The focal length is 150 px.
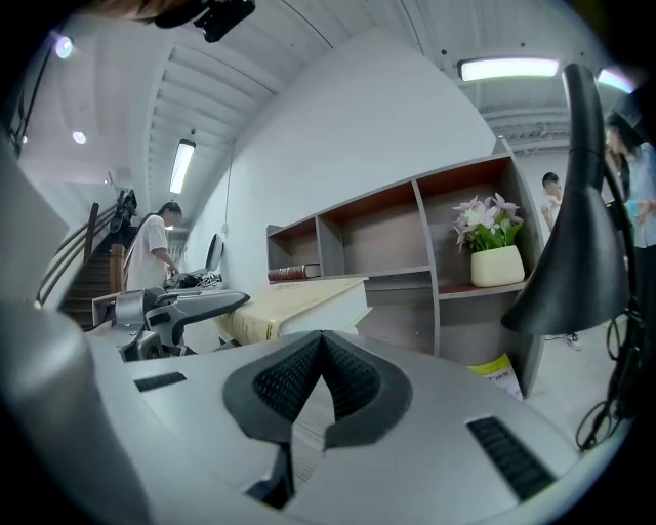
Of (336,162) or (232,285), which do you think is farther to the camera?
(232,285)

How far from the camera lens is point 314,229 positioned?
635mm

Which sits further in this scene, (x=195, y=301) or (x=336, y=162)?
(x=336, y=162)

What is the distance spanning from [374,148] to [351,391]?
708mm

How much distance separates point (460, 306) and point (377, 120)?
2.485 feet

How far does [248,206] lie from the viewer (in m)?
1.122

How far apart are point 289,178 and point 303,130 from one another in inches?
12.85

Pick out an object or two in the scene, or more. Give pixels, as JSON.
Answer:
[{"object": "book", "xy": [295, 301]}]

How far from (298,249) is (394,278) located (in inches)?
18.03

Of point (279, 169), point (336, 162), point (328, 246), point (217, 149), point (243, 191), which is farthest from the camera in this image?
point (217, 149)

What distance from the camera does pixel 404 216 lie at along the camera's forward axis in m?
0.459

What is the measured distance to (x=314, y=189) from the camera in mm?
708

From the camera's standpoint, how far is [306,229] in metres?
0.630

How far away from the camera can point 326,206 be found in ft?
2.167

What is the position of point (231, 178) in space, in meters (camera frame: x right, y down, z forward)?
(-1.075, -0.891, 1.458)

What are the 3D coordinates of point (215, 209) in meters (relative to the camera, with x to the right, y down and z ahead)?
(-1.468, -0.644, 1.733)

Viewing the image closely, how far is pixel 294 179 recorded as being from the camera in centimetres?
79.7

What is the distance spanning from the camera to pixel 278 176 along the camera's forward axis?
35.16 inches
